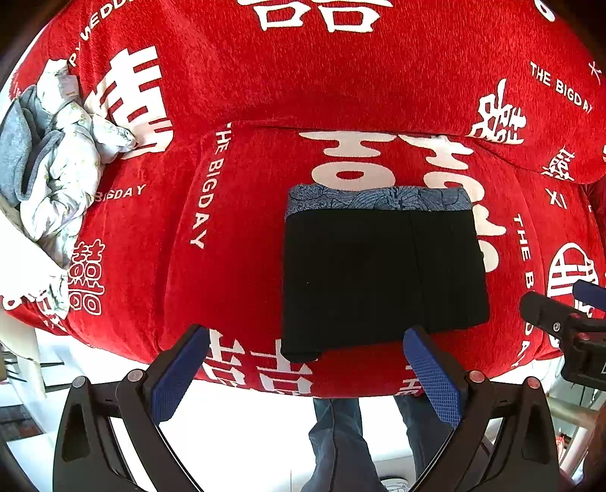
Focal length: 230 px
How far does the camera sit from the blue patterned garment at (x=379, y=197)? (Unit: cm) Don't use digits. Twenty-eight centimetres
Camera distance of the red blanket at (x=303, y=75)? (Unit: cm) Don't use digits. Thirty-one centimetres
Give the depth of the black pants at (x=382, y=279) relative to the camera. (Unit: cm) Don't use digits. Twenty-six centimetres
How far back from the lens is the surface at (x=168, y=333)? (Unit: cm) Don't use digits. Thirty-six centimetres
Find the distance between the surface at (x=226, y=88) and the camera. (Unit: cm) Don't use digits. Thirty-five centimetres
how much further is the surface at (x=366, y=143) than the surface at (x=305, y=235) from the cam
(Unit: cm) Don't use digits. Twelve centimetres
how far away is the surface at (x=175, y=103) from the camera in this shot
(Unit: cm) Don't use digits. Thirty-eight centimetres
